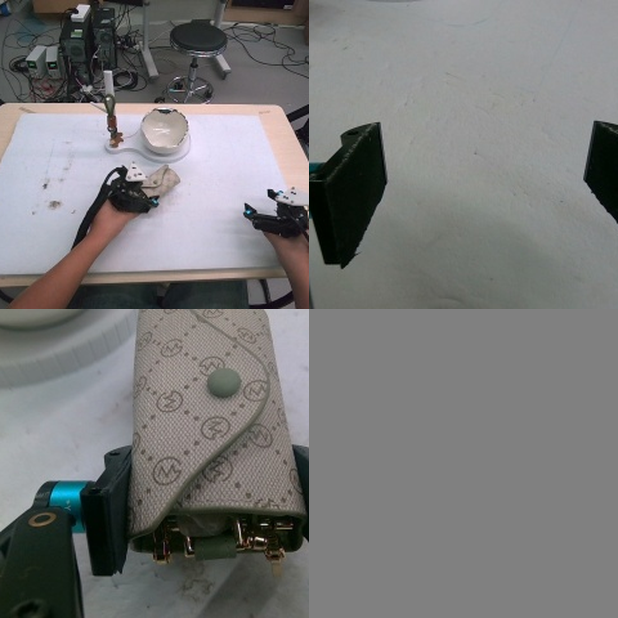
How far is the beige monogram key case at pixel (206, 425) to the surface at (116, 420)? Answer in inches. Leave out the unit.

3.4

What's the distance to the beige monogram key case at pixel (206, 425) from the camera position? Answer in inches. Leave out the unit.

3.0

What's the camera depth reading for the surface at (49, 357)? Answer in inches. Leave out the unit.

6.5

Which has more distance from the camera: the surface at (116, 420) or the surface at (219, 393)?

surface at (116, 420)

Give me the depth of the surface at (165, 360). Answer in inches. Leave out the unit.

3.5

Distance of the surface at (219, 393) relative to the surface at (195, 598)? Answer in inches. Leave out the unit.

3.0

